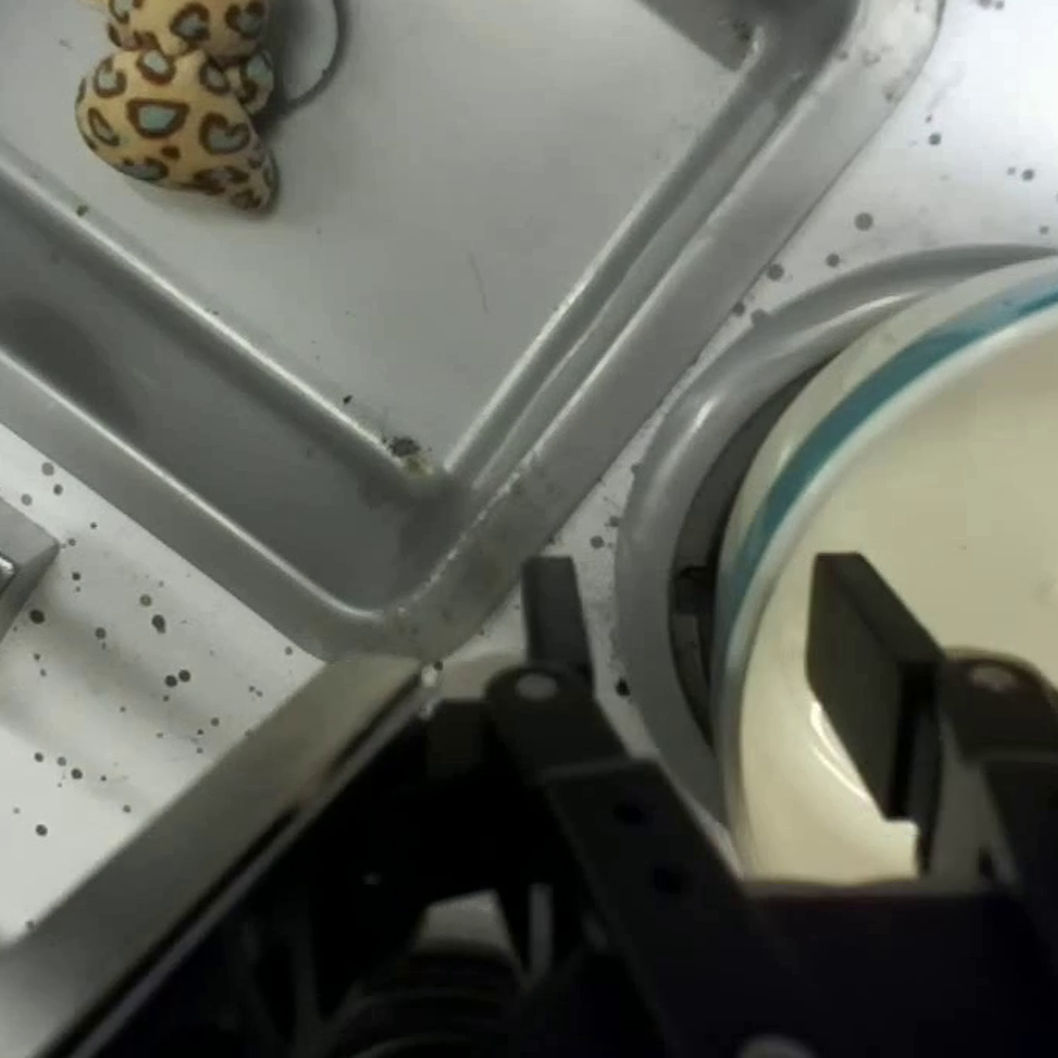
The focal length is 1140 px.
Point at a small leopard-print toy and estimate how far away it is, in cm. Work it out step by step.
Position in the image: (172, 95)
Edges: (83, 80), (271, 73)
Size in the image = √((271 − 83)² + (80 − 73)²) = 188 px
Real size ≈ 4.5 cm
Depth = focal length × real size ÷ size in the image = 1140 × 4.5 ÷ 188 = 27.3 cm
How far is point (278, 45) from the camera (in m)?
0.304
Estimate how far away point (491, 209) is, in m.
0.308
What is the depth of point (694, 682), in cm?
24.6
